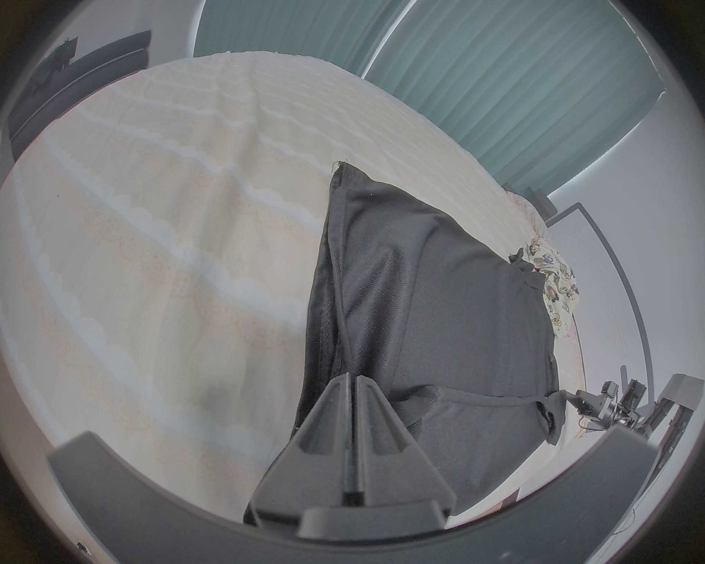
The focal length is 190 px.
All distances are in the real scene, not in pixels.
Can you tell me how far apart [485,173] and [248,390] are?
127.3 cm

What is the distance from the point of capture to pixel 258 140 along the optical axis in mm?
160

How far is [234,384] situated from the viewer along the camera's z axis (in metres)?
0.082

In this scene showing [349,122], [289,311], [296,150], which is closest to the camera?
[289,311]

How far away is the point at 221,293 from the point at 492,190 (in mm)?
1021

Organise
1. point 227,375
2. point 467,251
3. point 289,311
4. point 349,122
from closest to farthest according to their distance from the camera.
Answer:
point 227,375
point 289,311
point 467,251
point 349,122

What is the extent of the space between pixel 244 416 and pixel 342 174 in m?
0.206

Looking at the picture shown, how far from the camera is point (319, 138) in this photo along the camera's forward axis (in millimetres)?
211

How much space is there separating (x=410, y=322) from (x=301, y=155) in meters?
0.201

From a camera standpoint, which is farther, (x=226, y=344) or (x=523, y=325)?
(x=523, y=325)

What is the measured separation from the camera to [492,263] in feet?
0.929

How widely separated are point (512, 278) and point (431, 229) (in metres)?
0.245

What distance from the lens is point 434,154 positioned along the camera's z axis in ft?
1.422

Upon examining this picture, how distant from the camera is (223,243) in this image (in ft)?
0.354

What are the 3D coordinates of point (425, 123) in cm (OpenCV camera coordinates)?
(33.7, -73.1, 68.6)

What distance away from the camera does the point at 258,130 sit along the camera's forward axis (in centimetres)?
16.6

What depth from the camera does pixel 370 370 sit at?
0.113 meters

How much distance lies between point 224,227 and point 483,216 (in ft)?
1.684

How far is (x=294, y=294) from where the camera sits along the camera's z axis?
0.118m

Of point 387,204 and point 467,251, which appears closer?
point 387,204

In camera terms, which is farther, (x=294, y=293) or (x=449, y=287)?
(x=449, y=287)

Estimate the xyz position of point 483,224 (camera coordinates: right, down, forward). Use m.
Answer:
(0.293, -0.130, 0.365)

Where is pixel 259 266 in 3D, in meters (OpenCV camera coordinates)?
(-0.060, -0.010, 0.115)
